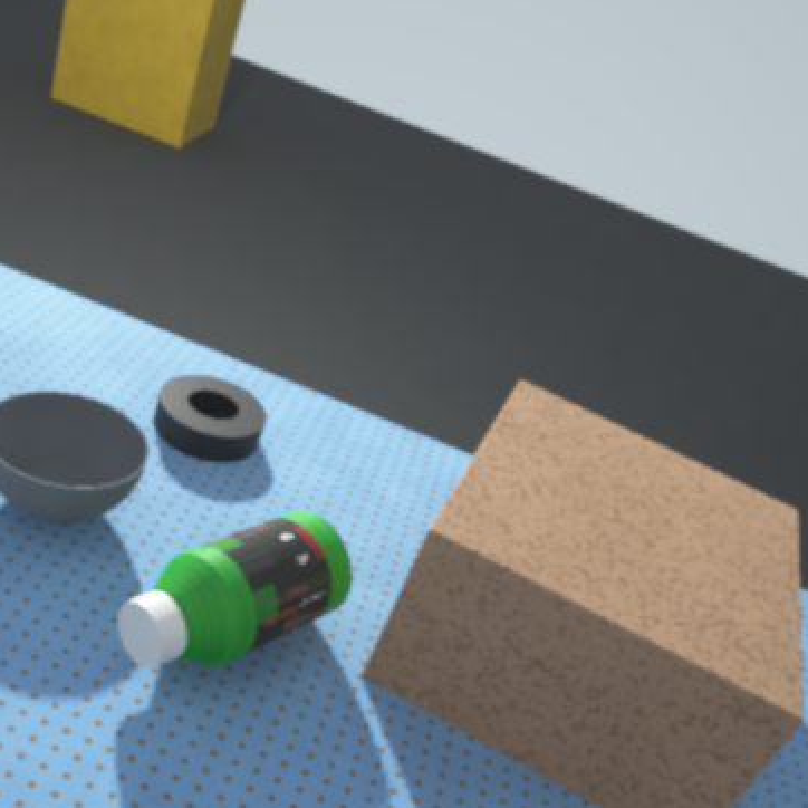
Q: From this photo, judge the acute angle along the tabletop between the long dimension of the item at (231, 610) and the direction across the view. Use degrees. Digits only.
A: 49
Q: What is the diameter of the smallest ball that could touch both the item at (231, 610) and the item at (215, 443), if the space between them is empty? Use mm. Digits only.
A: 91
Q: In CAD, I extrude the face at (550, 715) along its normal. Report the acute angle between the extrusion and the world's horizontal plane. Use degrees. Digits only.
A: 0
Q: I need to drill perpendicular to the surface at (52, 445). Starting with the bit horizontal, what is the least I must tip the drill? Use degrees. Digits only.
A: 39
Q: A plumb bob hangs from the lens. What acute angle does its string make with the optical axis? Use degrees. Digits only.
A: 63
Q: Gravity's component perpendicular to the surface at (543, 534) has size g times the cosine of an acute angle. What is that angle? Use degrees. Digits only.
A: 0
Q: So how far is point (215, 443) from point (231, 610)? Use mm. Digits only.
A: 172
